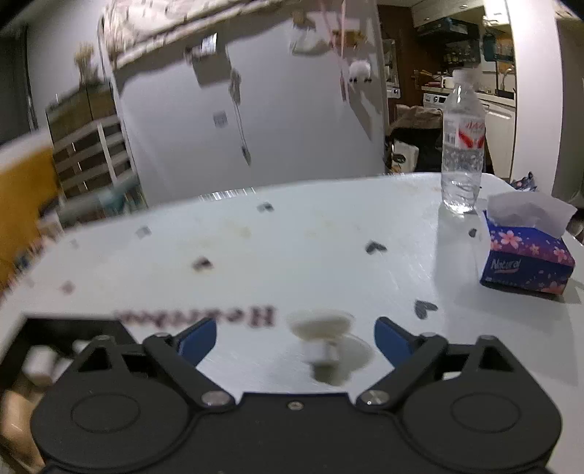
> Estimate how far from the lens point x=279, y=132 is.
Estimated at 101.0 cm.
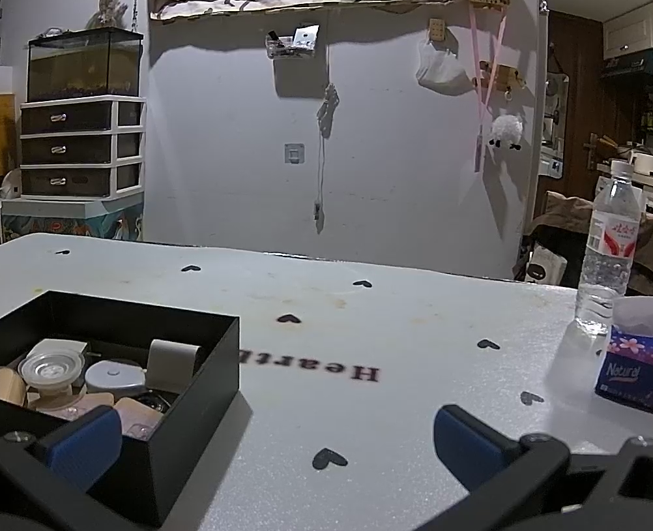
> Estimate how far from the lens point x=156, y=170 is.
Estimated at 138.7 cm.
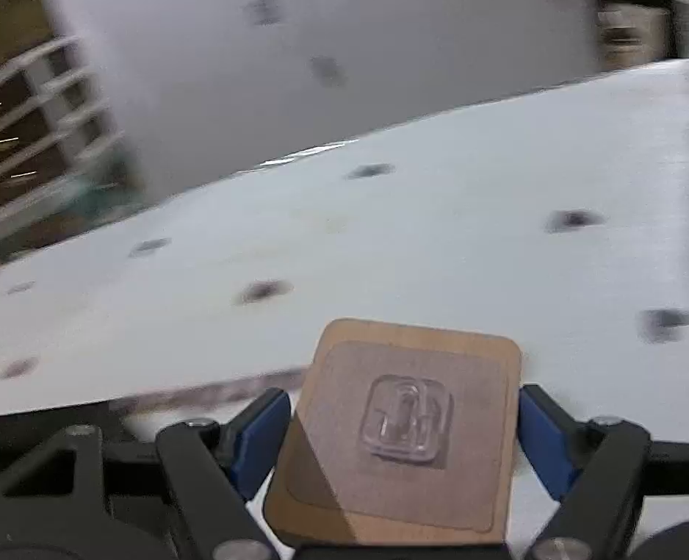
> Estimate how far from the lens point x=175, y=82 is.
Estimated at 115.6 cm.
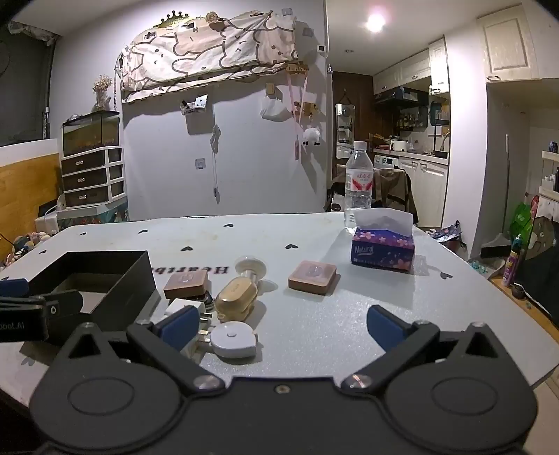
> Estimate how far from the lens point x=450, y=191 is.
Estimated at 166.9 cm.
